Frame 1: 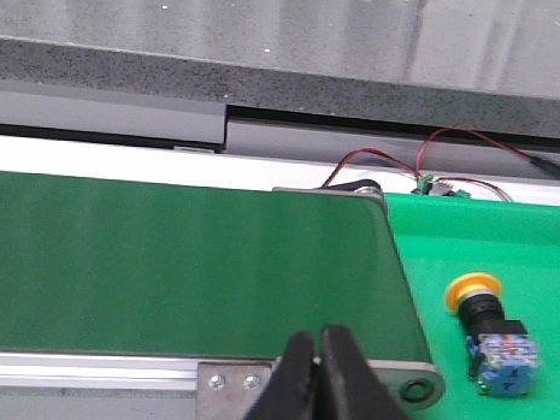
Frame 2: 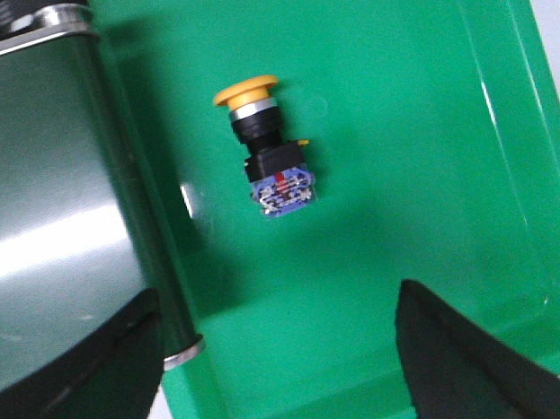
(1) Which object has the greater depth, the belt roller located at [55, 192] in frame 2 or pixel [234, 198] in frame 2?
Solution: pixel [234, 198] in frame 2
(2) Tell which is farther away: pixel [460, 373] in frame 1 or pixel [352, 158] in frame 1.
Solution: pixel [352, 158] in frame 1
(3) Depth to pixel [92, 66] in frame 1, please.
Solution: 0.52 m
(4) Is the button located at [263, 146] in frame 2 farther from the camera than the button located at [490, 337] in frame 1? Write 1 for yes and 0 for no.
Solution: 0
